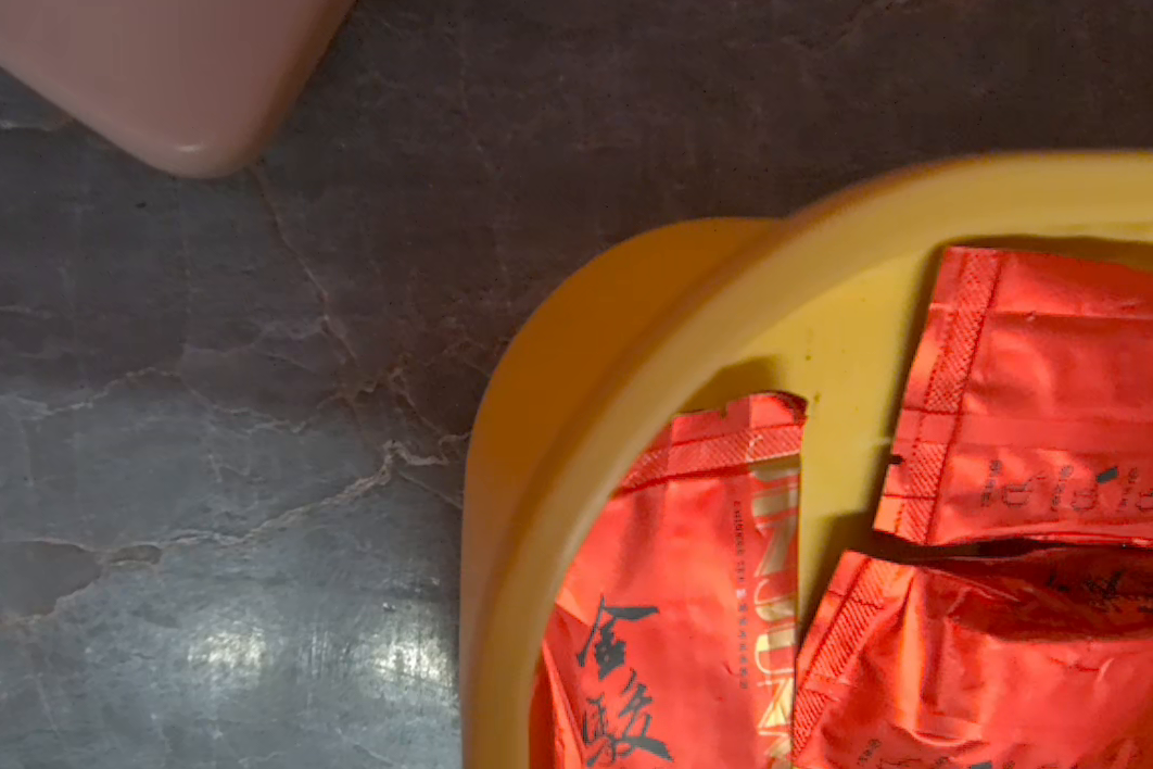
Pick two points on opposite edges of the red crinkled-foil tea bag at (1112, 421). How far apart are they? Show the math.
Real size: about 5.1 cm
Opposite edges: (1106, 537), (1122, 266)
Size in pixels = sqrt((1122 - 1106)^2 + (537 - 266)^2) = 271 px
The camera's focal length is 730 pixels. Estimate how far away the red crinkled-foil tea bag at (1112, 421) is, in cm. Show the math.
Depth = focal length * real size / size in pixels = 730 * 5.1 / 271 = 13.7 cm
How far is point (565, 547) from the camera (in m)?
0.06
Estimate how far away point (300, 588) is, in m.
0.16
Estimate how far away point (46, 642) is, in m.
0.16
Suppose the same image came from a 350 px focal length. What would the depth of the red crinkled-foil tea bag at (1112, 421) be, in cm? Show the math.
Depth = focal length * real size / size in pixels = 350 * 5.1 / 271 = 6.6 cm
